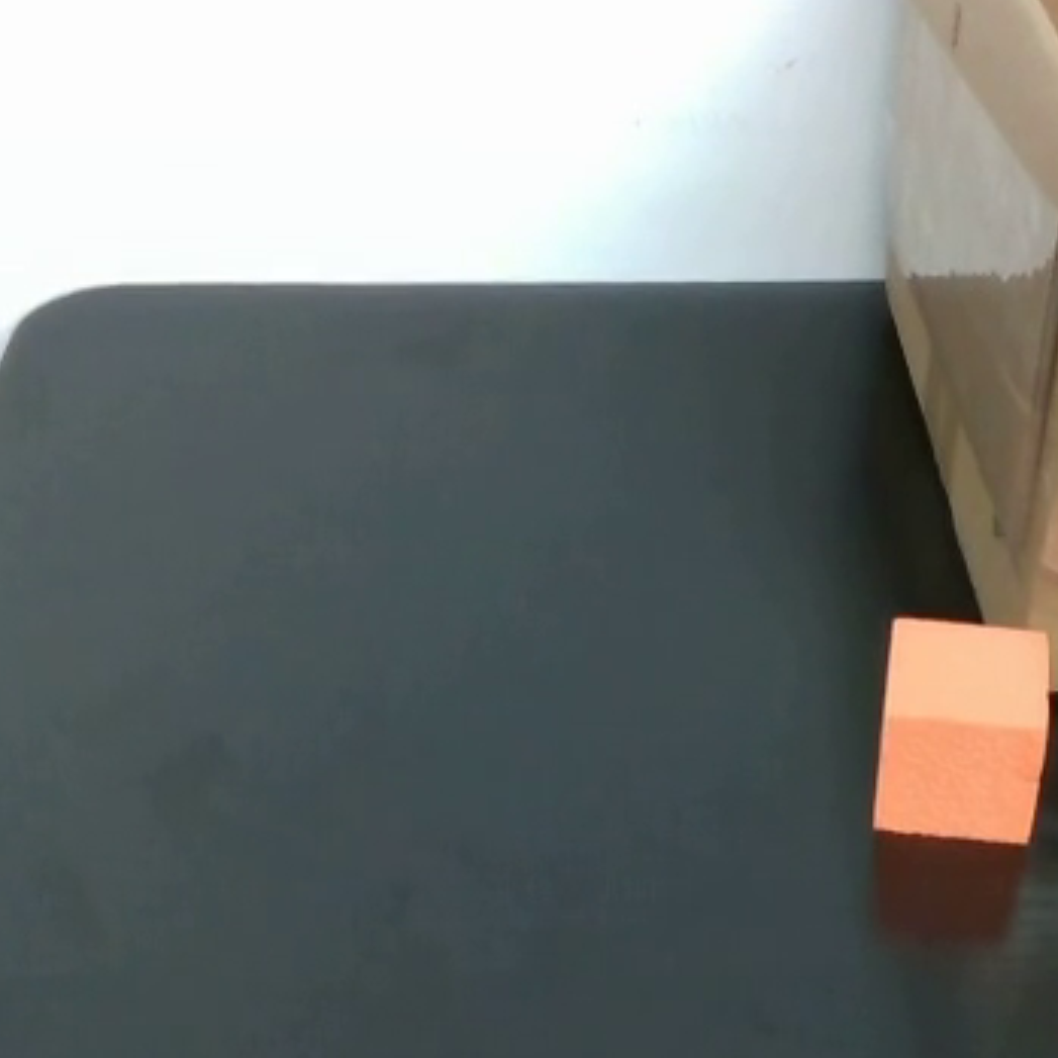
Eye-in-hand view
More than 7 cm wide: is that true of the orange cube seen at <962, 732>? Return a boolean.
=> false
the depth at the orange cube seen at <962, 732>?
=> 41.0 cm
